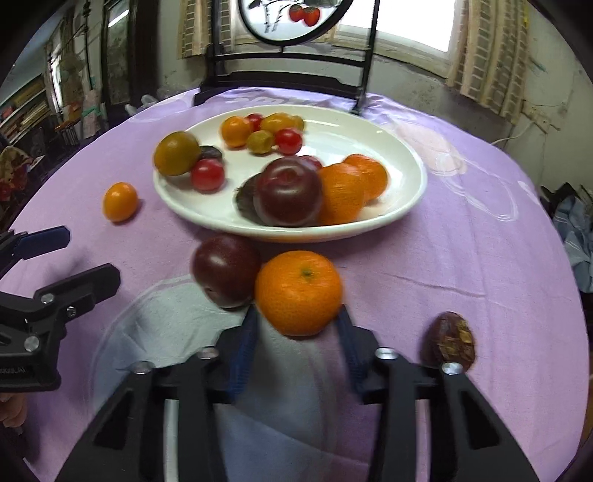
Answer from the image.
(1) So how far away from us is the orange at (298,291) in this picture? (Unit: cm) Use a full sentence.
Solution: The distance between the camera and the orange at (298,291) comes out to 10.2 centimetres.
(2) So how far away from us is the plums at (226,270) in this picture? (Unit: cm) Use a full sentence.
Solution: The distance between the camera and the plums at (226,270) comes out to 11.0 centimetres.
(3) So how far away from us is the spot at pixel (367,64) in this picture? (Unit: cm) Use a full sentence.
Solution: The distance between the camera and the spot at pixel (367,64) comes out to 28.5 centimetres.
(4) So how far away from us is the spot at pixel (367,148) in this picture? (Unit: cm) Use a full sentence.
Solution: The distance between the camera and the spot at pixel (367,148) comes out to 24.1 centimetres.
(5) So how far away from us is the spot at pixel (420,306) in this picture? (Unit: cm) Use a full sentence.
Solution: The distance between the camera and the spot at pixel (420,306) comes out to 13.6 centimetres.
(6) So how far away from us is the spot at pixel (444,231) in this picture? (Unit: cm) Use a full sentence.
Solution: The distance between the camera and the spot at pixel (444,231) comes out to 18.1 centimetres.
